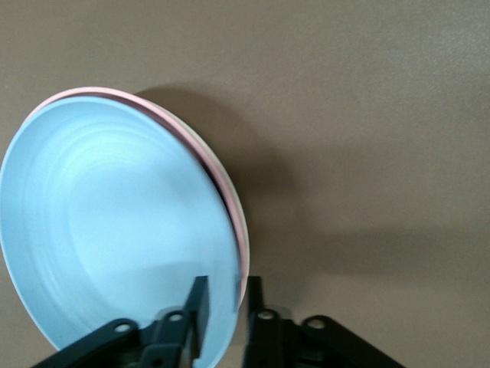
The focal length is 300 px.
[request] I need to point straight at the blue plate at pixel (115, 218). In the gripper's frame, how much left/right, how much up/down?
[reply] left 82 millimeters, up 31 millimeters
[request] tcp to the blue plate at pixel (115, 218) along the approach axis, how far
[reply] 51 millimeters
